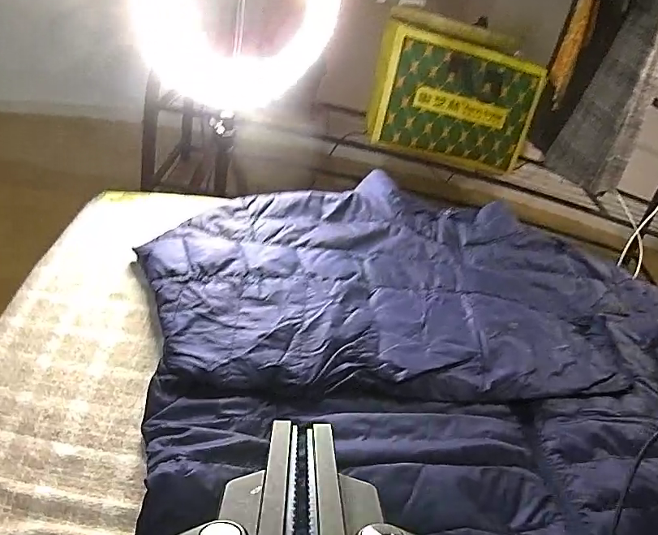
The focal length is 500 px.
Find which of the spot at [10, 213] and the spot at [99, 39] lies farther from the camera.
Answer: The spot at [99, 39] is farther.
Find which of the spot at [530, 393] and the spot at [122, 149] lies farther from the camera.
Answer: The spot at [122, 149] is farther.
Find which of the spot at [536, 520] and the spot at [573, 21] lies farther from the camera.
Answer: The spot at [573, 21] is farther.
